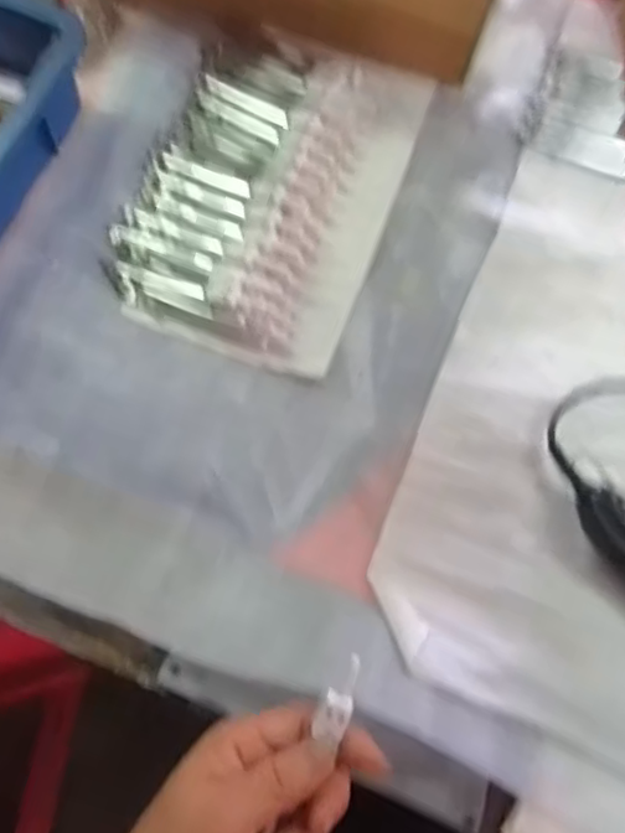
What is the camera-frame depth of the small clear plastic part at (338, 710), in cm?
34.2
